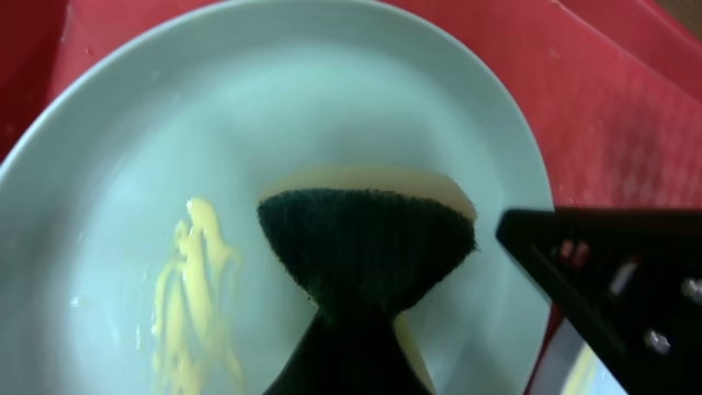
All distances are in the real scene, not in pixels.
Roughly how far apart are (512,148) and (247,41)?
4.39 inches

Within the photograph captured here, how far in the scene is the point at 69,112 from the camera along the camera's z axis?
0.290 feet

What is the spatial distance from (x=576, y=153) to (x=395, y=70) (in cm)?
11.4

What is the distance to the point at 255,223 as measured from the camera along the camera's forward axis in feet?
0.379

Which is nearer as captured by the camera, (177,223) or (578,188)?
(177,223)

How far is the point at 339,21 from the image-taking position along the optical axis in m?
0.112

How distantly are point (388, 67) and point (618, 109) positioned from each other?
0.475 feet

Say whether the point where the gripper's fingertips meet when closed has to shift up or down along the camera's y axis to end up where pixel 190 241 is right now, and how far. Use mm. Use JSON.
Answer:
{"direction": "up", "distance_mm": 21}

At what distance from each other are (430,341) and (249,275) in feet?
0.268

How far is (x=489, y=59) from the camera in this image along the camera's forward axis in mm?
149

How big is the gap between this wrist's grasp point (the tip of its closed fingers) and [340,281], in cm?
1.8

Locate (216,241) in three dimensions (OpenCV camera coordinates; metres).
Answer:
(-0.042, 0.014, 0.112)

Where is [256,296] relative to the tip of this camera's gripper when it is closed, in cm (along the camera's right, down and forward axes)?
(-3.1, -0.1, 2.3)

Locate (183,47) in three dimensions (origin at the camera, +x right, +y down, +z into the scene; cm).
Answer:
(-4.6, -4.1, 9.7)

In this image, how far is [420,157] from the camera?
136 millimetres

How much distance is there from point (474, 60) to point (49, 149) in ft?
0.446

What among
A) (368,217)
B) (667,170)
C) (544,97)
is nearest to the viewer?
(368,217)

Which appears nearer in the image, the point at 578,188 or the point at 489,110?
the point at 489,110

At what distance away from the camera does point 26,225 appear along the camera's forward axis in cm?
8.9

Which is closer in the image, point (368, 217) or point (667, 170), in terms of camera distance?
point (368, 217)

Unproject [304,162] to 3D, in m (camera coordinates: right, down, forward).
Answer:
(-0.016, -0.012, 0.119)

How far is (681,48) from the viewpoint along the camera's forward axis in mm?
190

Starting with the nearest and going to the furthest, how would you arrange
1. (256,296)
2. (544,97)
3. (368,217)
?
1. (368,217)
2. (256,296)
3. (544,97)

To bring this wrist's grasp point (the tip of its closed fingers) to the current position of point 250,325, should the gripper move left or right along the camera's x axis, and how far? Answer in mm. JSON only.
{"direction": "left", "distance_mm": 33}

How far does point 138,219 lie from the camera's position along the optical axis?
0.337 ft

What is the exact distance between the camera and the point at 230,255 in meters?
0.114

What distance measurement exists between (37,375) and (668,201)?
31.4cm
